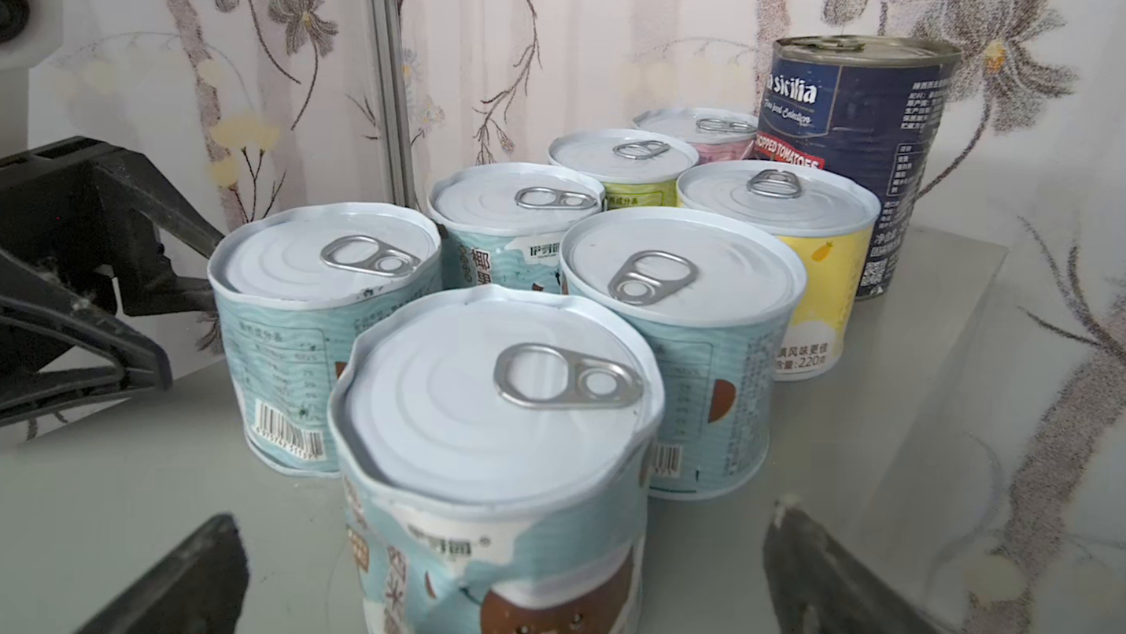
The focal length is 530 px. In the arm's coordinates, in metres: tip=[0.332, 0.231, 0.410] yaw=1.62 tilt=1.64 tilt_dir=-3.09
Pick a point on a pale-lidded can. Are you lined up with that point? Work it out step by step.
Pale-lidded can: at (312, 271)
Spot straight below the gripper: (498, 546)
Offset right in the image ≈ -0.058 m
Offset up in the image ≈ 0.085 m
Image right, in the arm's axes = (cos(yaw), sin(yaw)) = (cos(1.62), sin(1.62)) = (-0.049, 0.999)
Image up, in the arm's axes = (-sin(yaw), cos(yaw)) = (-0.999, -0.049)
Move = offset right × image right + offset up × image up = -0.058 × (-0.049, 0.999) + 0.085 × (-0.999, -0.049) = (-0.082, -0.062) m
Goal = tip + move = (0.332, 0.231) + (-0.082, -0.062) = (0.250, 0.169) m
Length of the move = √((-0.082)² + (-0.062)²) = 0.103 m
Lined up (within 0.02 m)? 0.103 ≥ 0.02, so no
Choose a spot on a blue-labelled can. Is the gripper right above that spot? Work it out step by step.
Blue-labelled can: at (853, 104)
Spot straight below the gripper: (498, 546)
Offset right in the image ≈ 0.150 m
Offset up in the image ≈ 0.160 m
Image right, in the arm's axes = (cos(yaw), sin(yaw)) = (cos(1.62), sin(1.62)) = (-0.049, 0.999)
Image up, in the arm's axes = (-sin(yaw), cos(yaw)) = (-0.999, -0.049)
Move = offset right × image right + offset up × image up = 0.150 × (-0.049, 0.999) + 0.160 × (-0.999, -0.049) = (-0.167, 0.142) m
Goal = tip + move = (0.332, 0.231) + (-0.167, 0.142) = (0.165, 0.373) m
Length of the move = √((-0.167)² + 0.142²) = 0.219 m
Lined up (within 0.02 m)? 0.219 ≥ 0.02, so no
